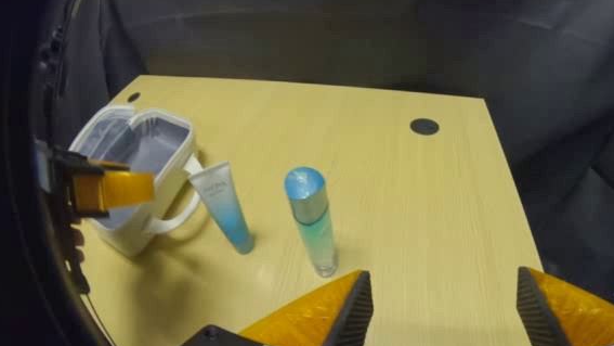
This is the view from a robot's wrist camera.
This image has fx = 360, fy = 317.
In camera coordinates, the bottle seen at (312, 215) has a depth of 32 cm.
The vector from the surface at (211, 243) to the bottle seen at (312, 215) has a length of 23 cm.
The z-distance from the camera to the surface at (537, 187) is 83 cm.
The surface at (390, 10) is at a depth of 65 cm.
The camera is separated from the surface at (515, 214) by 46 cm.
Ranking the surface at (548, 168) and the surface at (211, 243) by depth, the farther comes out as the surface at (548, 168).
